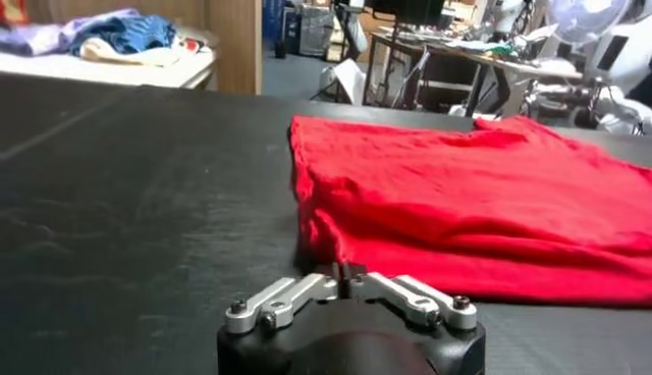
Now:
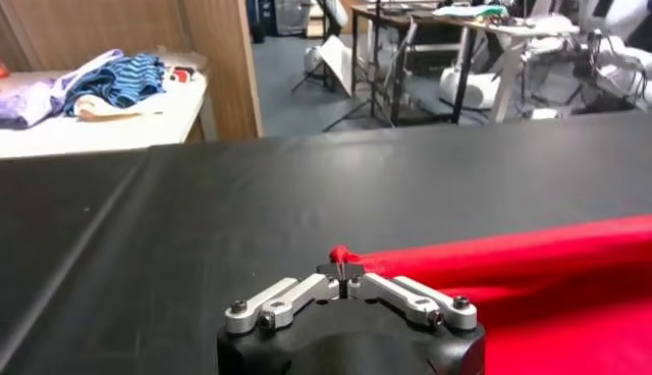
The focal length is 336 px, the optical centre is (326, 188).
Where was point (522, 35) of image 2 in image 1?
[527, 72]
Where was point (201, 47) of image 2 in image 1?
[215, 30]
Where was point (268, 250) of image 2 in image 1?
[227, 163]
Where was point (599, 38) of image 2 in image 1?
[600, 86]
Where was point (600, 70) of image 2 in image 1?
[599, 119]
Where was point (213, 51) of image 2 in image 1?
[227, 33]
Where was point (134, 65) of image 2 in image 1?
[146, 23]
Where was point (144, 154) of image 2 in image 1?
[132, 90]
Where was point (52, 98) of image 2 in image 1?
[61, 34]
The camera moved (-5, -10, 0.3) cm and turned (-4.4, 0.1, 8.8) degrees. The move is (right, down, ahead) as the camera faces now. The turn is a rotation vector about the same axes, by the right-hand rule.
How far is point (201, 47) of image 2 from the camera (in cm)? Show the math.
Same point in image 1: (215, 30)
Lens distortion: small
With the camera's turn undone = (215, 30) rotated by (4.4, -0.1, -8.8) degrees = (184, 17)
Parallax in y = 17 - 47 = -30 px
Pixels from centre = 17 - 188 = -171 px
Depth = (focal length × move down - pixels from centre × move ahead) / parallax = (336 × (-10) - (-171) × 0.3) / (-30) = (-3360 - (-51.3)) / (-30) = -3308.7 / (-30) = 110.3 cm
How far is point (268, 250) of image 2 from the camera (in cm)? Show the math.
Same point in image 1: (227, 163)
Lens distortion: small
With the camera's turn undone = (227, 163) rotated by (4.4, -0.1, -8.8) degrees = (221, 153)
Parallax in y = 153 - 250 = -97 px
Pixels from centre = 153 - 188 = -35 px
Depth = (focal length × move down - pixels from centre × move ahead) / parallax = (336 × (-10) - (-35) × 0.3) / (-97) = (-3360 - (-10.5)) / (-97) = -3349.5 / (-97) = 34.5 cm
